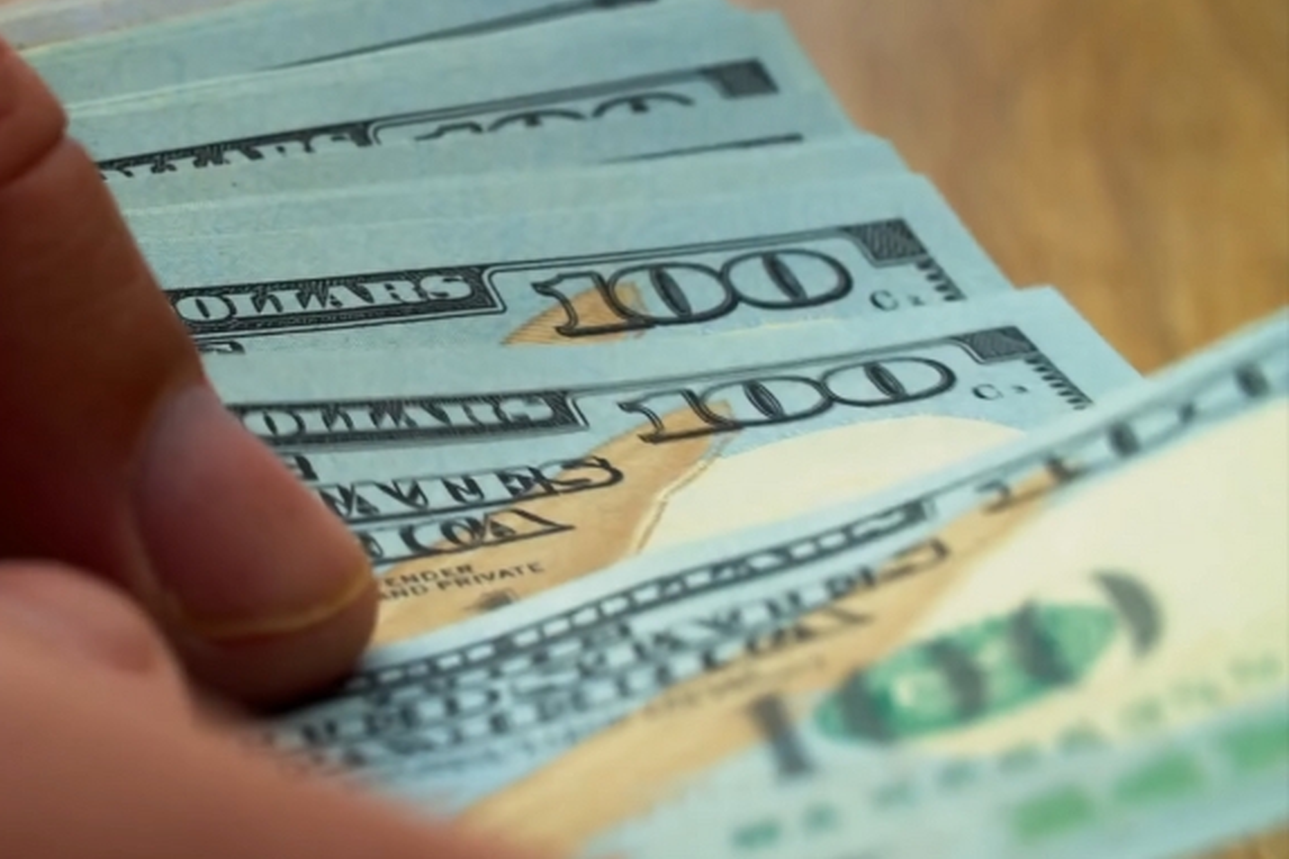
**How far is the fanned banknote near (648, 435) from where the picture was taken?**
The camera is 16.7 centimeters from the fanned banknote near (648, 435).

